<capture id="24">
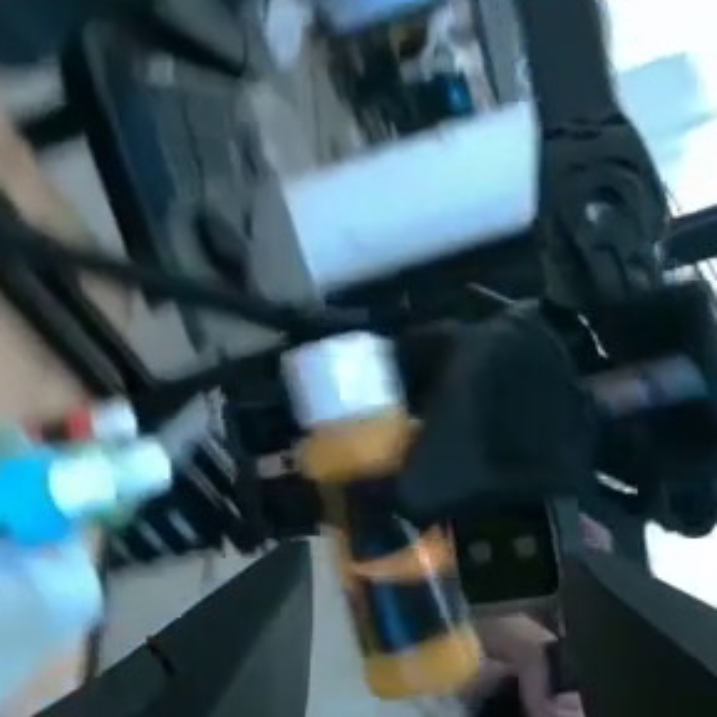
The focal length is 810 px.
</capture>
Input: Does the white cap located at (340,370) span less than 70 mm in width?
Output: Yep
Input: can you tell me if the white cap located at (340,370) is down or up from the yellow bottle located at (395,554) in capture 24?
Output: Up
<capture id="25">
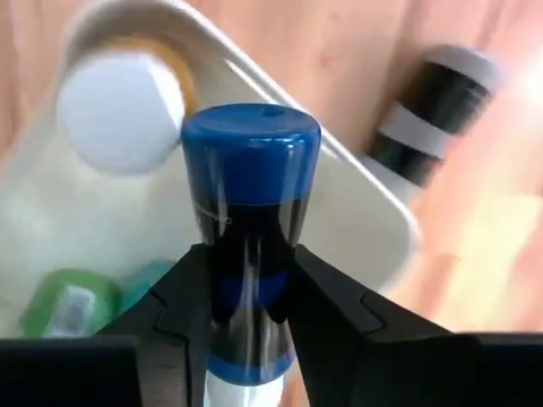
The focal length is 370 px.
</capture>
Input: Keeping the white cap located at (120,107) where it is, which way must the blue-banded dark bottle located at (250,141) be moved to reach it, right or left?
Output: Left
